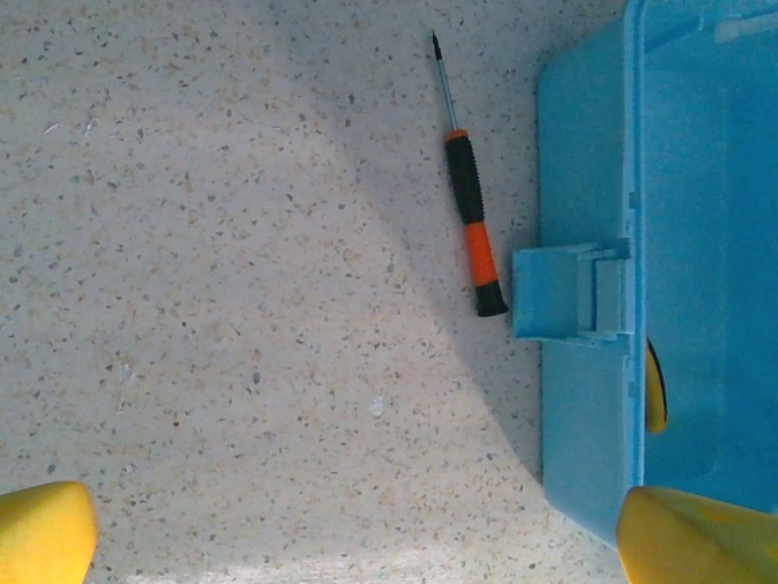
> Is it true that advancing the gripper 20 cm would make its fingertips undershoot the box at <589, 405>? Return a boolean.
false
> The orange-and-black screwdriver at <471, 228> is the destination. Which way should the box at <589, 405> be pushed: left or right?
left
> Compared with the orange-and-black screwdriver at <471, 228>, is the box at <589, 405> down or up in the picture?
down
